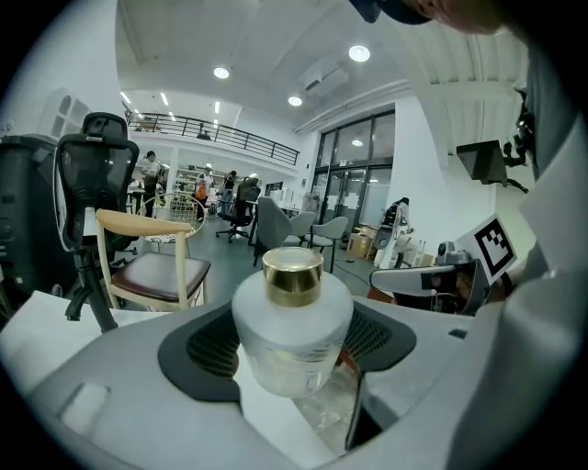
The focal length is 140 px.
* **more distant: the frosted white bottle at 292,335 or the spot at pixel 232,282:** the spot at pixel 232,282
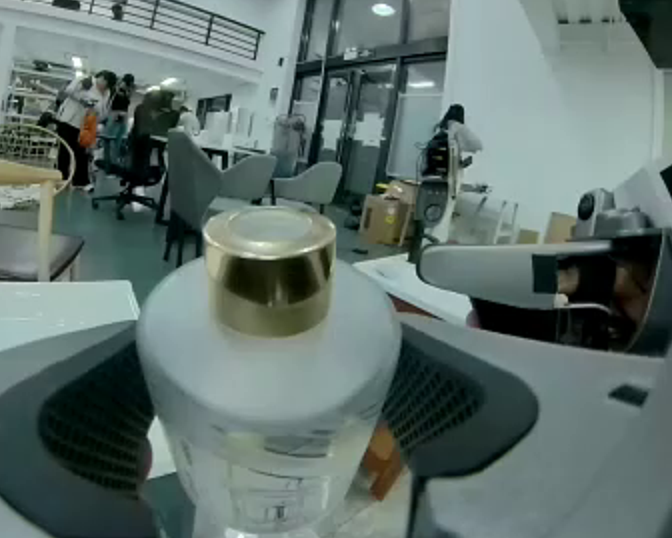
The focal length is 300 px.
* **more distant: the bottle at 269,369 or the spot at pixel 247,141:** the spot at pixel 247,141
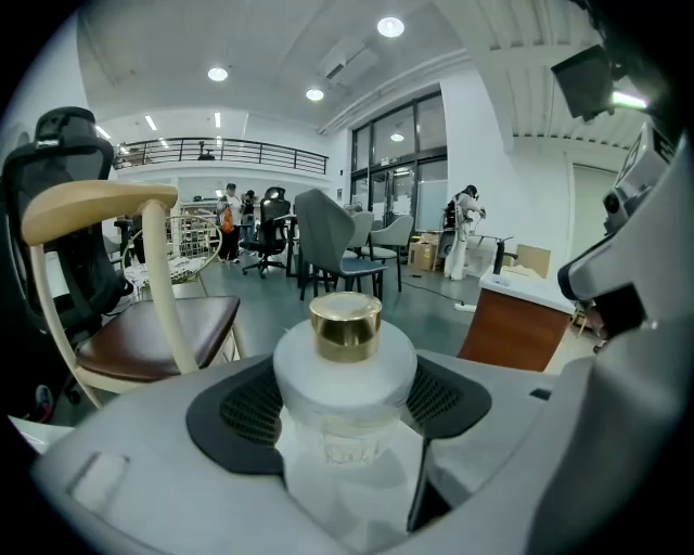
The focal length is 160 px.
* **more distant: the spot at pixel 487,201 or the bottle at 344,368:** the spot at pixel 487,201
